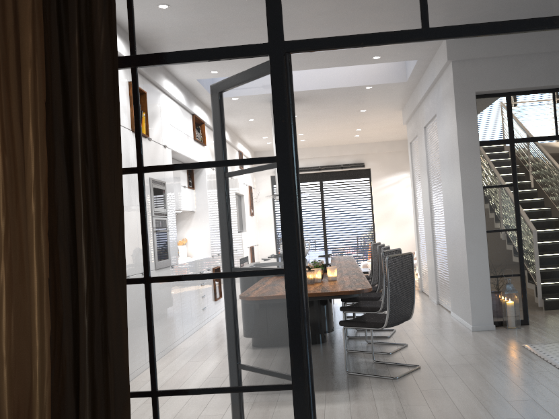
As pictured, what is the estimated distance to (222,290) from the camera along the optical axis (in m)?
2.74

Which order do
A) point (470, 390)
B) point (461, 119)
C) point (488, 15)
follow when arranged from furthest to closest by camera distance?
point (461, 119), point (470, 390), point (488, 15)

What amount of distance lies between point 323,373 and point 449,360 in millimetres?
1171

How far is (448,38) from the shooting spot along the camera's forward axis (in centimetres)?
267

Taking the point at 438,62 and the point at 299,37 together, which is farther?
the point at 438,62

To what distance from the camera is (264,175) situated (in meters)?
2.74

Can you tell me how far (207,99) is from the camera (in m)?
2.77

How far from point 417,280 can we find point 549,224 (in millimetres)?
3888

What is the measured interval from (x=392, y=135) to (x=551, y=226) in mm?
5387

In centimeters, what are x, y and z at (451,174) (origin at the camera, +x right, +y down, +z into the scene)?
(210, -43, 728)

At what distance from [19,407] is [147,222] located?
0.94m

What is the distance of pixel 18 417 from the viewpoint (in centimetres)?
247

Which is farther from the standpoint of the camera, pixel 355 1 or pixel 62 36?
pixel 355 1

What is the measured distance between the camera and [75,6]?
2.47 meters

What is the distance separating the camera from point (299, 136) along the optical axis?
13.4 meters

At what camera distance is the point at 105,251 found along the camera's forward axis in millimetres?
2400

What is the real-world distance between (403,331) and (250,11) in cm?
505

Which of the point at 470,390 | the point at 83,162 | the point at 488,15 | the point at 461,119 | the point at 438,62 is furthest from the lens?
the point at 438,62

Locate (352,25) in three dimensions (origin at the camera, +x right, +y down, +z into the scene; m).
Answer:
(0.33, -0.84, 2.72)

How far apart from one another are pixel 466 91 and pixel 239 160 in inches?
188

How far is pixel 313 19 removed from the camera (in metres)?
2.74

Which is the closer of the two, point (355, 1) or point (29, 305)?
point (29, 305)

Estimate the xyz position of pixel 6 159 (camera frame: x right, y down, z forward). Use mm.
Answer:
(-1157, -214, 2549)
